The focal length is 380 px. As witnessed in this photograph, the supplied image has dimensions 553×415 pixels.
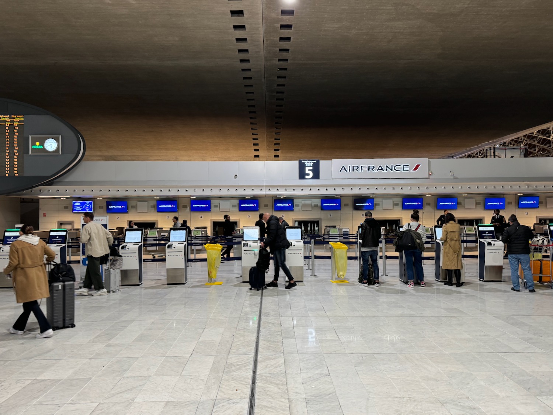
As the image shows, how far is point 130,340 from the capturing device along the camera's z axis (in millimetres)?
4848

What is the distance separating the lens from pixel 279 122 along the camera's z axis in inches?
648

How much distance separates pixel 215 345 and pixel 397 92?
11.6 metres

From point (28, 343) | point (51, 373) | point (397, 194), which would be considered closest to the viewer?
point (51, 373)

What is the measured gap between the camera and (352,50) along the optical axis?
10.1 meters

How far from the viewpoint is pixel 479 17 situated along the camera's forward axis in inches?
331

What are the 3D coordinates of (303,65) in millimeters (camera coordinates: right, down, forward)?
(753, -3999, 10836)

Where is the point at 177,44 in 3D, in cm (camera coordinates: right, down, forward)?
(-248, -409, 966)

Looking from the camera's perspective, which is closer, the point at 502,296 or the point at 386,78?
the point at 502,296

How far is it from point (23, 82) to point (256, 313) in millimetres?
11756

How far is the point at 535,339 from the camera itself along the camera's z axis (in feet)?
15.3

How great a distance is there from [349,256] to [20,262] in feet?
37.8

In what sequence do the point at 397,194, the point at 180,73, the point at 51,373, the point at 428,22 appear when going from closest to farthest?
the point at 51,373 → the point at 428,22 → the point at 180,73 → the point at 397,194

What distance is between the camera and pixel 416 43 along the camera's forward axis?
966 cm

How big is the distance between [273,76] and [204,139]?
29.3ft

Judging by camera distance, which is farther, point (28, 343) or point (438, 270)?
point (438, 270)

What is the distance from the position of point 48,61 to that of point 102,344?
30.8 ft

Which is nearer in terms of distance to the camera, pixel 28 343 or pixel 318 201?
pixel 28 343

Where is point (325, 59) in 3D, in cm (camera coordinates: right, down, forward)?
(134, -406, 1058)

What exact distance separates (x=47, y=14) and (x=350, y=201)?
12704mm

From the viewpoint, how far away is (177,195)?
14.7 metres

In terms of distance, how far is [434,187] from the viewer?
14086mm

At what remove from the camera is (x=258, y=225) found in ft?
39.6
